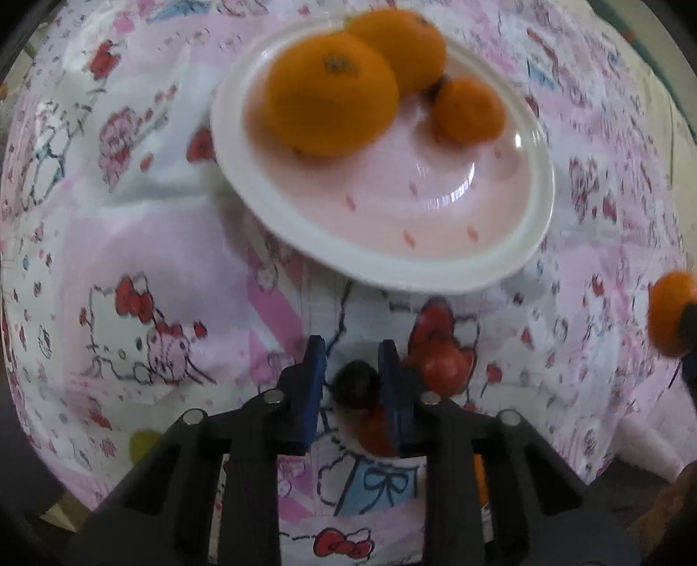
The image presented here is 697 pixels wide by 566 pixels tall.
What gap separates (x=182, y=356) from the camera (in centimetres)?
10.3

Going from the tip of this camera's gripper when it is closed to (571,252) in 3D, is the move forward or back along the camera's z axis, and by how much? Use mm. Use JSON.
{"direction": "forward", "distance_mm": 29}

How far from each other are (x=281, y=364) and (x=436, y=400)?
7.2cm

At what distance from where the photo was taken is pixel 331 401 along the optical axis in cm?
12.1

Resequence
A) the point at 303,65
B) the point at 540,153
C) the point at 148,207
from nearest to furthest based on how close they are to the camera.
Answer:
the point at 303,65, the point at 148,207, the point at 540,153

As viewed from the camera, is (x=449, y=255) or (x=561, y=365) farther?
(x=561, y=365)

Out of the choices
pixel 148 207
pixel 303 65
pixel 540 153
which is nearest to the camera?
pixel 303 65

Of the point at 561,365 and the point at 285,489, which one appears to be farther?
the point at 561,365

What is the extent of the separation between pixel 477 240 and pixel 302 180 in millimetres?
91

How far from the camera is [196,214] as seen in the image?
10.8 centimetres

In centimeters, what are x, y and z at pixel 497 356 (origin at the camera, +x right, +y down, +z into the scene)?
(8.8, 4.6, 13.9)

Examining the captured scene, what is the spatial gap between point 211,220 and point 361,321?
0.281 ft

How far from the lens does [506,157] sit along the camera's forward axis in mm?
144

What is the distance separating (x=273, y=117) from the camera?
0.312ft

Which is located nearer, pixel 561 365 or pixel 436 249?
pixel 436 249

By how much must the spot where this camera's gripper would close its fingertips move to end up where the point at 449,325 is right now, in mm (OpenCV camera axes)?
(53, -10, 5)

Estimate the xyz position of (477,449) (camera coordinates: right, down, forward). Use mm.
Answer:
(39, 52, 63)

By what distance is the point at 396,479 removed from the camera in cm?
12.0

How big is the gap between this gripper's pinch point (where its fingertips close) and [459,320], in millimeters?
61

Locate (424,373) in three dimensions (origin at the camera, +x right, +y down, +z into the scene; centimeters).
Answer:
(3.4, 4.3, 11.5)

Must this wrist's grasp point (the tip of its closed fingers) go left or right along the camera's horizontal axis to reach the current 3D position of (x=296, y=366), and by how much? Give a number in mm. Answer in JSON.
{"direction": "left", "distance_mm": 20}

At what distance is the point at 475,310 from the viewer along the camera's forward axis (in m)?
0.14

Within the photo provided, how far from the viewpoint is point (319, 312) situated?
0.12 meters

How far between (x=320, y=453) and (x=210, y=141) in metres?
0.17

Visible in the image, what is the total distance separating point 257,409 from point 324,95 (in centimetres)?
10.8

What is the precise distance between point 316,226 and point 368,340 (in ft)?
0.20

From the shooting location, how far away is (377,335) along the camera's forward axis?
128mm
